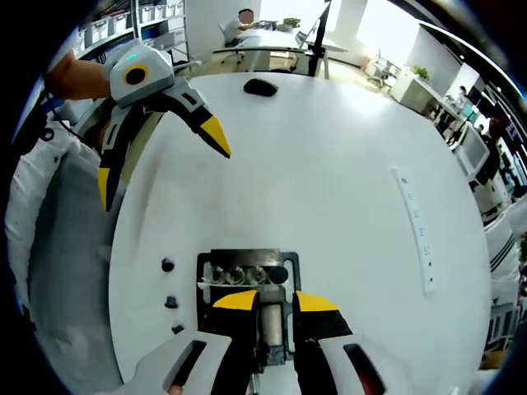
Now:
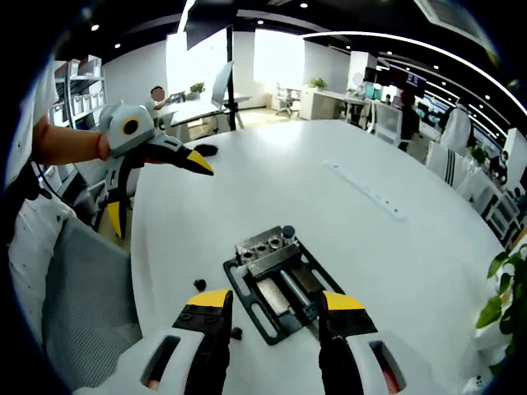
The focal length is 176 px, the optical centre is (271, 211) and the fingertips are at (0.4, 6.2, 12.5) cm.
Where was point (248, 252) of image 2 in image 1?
[218, 270]
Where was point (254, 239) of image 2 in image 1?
[237, 256]
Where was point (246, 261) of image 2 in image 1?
[209, 280]
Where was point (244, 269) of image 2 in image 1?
[206, 288]
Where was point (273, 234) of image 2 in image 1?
[264, 260]
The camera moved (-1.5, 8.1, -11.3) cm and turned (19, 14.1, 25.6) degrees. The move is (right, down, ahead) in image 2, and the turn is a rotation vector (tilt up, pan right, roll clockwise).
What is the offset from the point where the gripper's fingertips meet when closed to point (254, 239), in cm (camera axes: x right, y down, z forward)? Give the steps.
In image 1: (237, 256)
Lens distortion: small
Corrected for the turn = (237, 256) rotated by (-19, -14.1, -25.6) degrees = (224, 357)
Parallax in y = 357 - 239 = 118 px
Pixels from centre = 357 - 211 = 146 px
Depth = (focal length × move down - pixels from centre × move ahead) / parallax = (176 × 8.1 - 146 × (-11.3)) / 118 = (1425.6 - (-1649.8)) / 118 = 3075.4 / 118 = 26.1 cm
Right of the camera ≈ -2.6 cm
Down from the camera ≈ 4.3 cm
Offset = (right, down, depth) - fingertips = (-2.6, 4.3, 26.1) - (0.4, 6.2, 12.5) = (-3.0, -1.9, 13.6) cm
Between the fingers? no
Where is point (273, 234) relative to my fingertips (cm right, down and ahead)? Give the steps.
In image 1: (264, 260)
Lens distortion: small
Corrected for the turn = (264, 260) rotated by (-19, -14.1, -25.6) degrees = (257, 341)
Parallax in y = 341 - 234 = 107 px
Pixels from centre = 341 - 211 = 130 px
Depth = (focal length × move down - pixels from centre × move ahead) / parallax = (176 × 8.1 - 130 × (-11.3)) / 107 = (1425.6 - (-1469)) / 107 = 2894.6 / 107 = 27.1 cm
Right of the camera ≈ 0.3 cm
Down from the camera ≈ 3.7 cm
Offset = (right, down, depth) - fingertips = (0.3, 3.7, 27.1) - (0.4, 6.2, 12.5) = (-0.1, -2.5, 14.6) cm
Between the fingers? no
